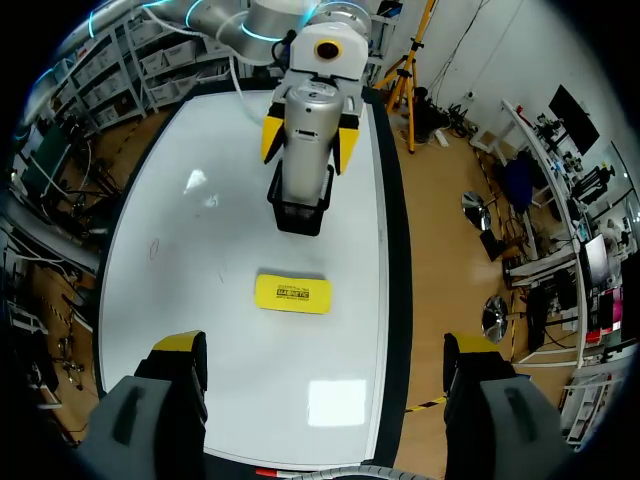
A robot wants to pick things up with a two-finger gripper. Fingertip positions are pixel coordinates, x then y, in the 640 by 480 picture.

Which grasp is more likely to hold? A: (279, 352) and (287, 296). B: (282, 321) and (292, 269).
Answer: B

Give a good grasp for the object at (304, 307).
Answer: [[291, 318], [294, 273]]

